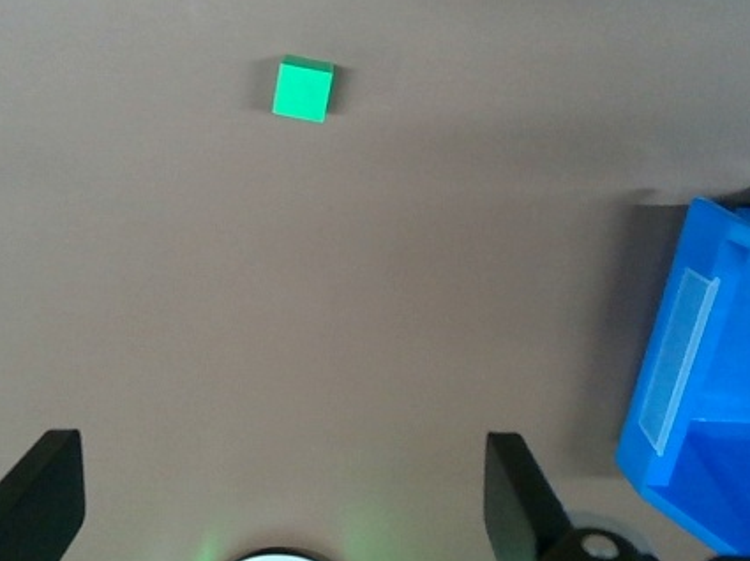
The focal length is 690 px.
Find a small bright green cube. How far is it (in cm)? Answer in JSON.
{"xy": [306, 78], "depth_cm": 45.5}
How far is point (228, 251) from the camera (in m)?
0.53
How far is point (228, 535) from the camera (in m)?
0.66
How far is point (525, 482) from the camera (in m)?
0.13
